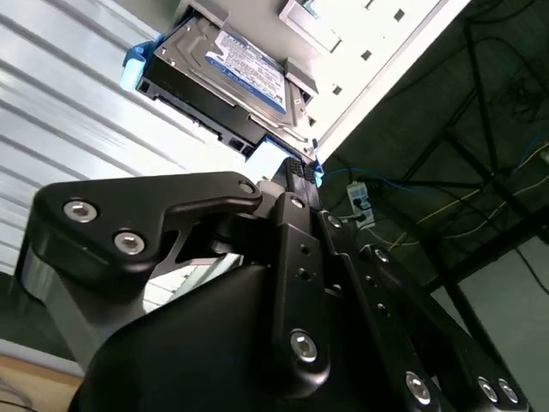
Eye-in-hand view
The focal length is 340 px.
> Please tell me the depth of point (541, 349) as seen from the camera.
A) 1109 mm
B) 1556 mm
A)
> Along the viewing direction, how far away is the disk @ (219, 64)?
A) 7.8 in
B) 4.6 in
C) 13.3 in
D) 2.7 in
A)
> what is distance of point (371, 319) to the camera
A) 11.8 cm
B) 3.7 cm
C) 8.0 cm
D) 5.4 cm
C)
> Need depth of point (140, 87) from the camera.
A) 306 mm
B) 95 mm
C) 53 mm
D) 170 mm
D)
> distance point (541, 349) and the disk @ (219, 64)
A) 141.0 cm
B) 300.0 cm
A)
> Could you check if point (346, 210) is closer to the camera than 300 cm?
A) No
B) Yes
B)
